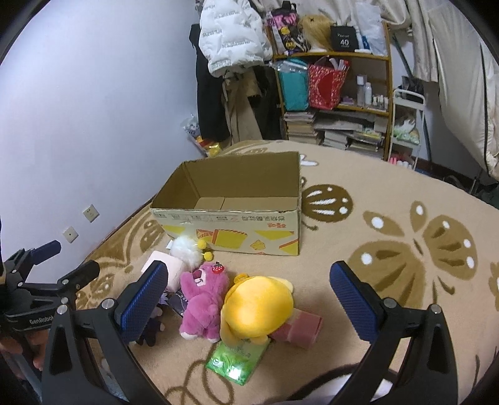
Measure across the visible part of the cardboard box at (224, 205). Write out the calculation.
Physical size: about 17.8 cm
Edges: (224, 250), (226, 155)
Apparent size = sqrt((226 - 224)^2 + (250 - 155)^2) = 95 px
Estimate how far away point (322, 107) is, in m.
0.906
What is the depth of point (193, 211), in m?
0.265
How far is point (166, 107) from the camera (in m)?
1.083
